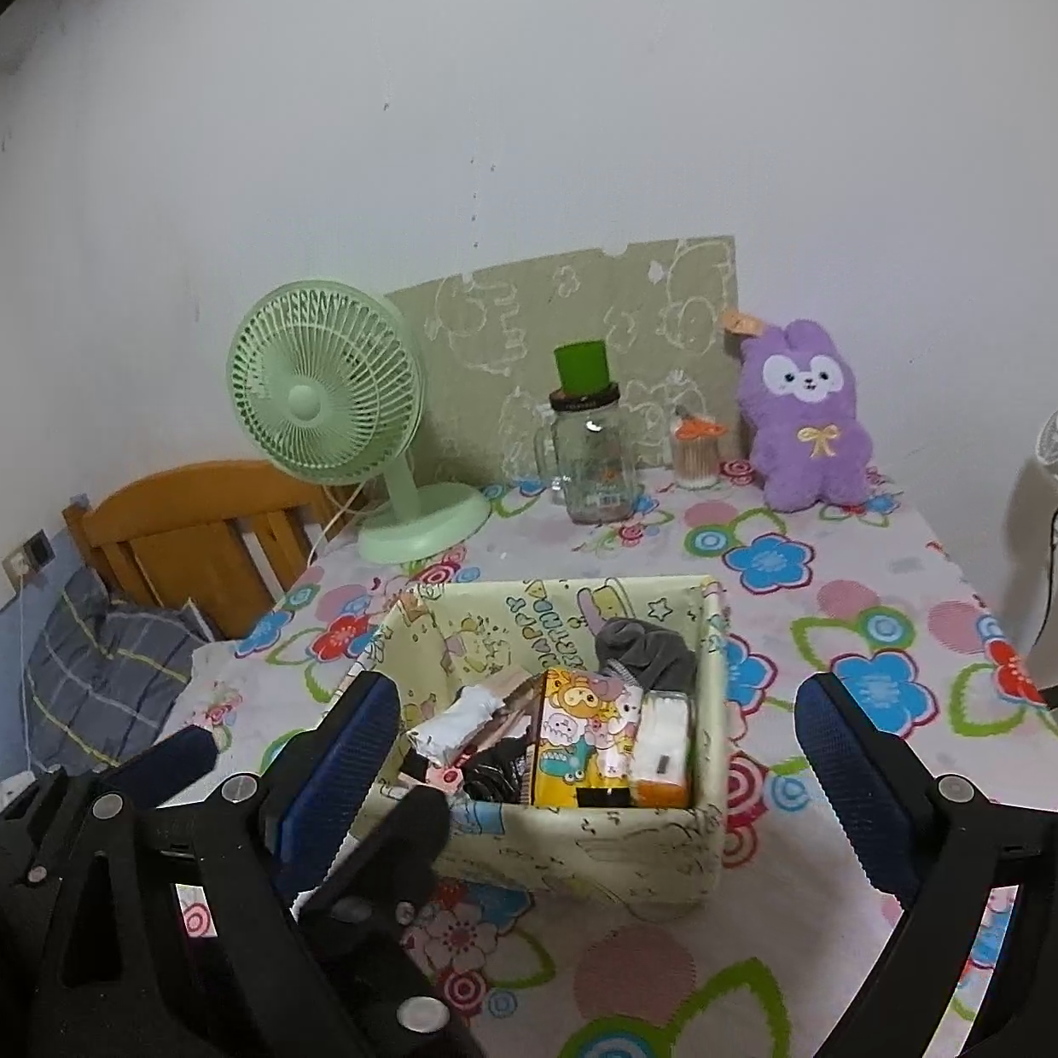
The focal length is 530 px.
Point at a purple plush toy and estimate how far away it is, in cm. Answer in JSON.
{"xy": [810, 451], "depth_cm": 49.4}
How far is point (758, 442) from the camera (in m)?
0.536
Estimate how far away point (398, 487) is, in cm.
58.6
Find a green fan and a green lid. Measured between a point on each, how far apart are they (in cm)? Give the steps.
Green fan: at (327, 374), depth ≈ 41.3 cm
Green lid: at (583, 366), depth ≈ 49.1 cm
Offset across the image ≈ 23.0 cm
Depth offset = 49.1 - 41.3 = 7.8 cm
Total distance = √(offset across the image² + depth offset²) = √(23.0² + 7.8²) = 24.3 cm
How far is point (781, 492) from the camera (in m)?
0.514
